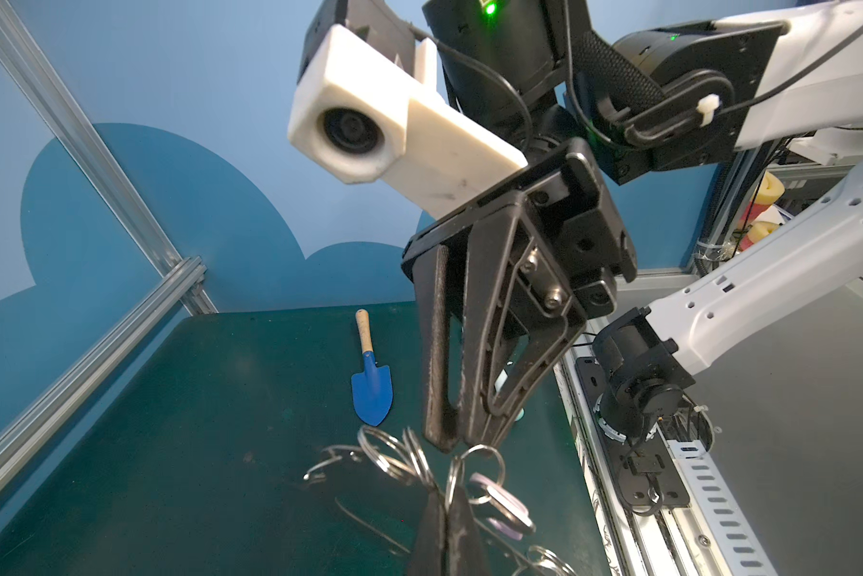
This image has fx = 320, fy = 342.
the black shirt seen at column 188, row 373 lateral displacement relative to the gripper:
black shirt not found
